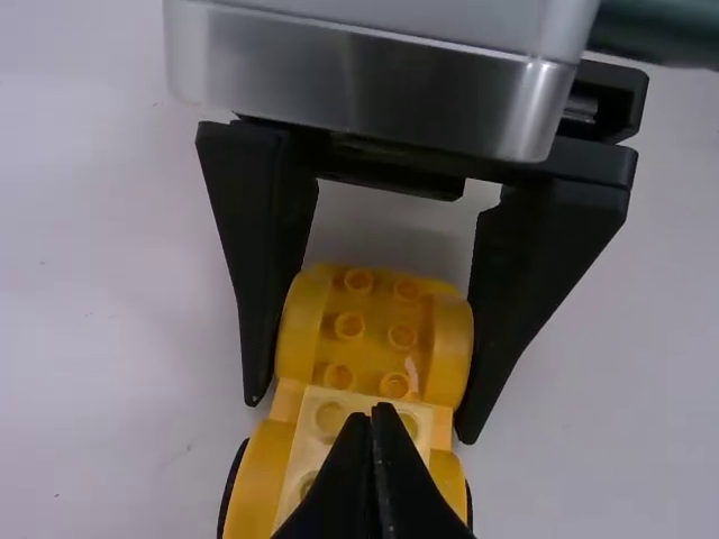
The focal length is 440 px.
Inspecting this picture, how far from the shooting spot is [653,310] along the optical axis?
0.17m

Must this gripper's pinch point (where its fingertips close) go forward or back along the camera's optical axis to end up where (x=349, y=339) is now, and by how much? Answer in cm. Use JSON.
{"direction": "forward", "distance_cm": 2.2}

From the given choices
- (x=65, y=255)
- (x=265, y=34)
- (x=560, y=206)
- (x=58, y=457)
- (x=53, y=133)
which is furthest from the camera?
(x=53, y=133)

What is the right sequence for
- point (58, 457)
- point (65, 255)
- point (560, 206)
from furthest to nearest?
1. point (65, 255)
2. point (58, 457)
3. point (560, 206)

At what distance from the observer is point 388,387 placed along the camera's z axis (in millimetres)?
116

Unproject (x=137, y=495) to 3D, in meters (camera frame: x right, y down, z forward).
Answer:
(-0.066, 0.064, 0.124)

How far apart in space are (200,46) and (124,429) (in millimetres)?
115

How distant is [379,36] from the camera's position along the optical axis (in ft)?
0.21

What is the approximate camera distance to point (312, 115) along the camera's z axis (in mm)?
73

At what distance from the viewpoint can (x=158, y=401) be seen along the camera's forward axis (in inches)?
5.43

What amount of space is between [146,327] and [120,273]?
2.5 cm

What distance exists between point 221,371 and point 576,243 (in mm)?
113

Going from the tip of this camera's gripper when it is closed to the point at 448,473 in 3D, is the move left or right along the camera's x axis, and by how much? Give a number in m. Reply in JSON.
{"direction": "right", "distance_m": 0.019}

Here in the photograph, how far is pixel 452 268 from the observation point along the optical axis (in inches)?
6.89

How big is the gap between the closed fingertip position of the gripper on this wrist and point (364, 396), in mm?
18

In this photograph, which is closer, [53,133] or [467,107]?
[467,107]

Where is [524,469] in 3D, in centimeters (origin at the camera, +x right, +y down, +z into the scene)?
(4.9, 6.3, 13.9)

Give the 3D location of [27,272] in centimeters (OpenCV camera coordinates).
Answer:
(-12.2, -0.1, 15.5)

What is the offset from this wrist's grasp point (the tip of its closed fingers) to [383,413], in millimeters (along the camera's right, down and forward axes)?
(2, -7, -8)

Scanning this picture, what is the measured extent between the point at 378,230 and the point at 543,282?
0.09 metres

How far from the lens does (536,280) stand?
103 mm

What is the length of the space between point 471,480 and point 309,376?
0.207 feet

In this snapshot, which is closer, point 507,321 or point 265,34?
point 265,34

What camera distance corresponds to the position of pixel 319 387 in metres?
0.11

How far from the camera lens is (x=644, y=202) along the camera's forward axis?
20.5cm

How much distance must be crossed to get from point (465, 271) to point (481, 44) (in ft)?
0.39

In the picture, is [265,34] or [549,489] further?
[549,489]
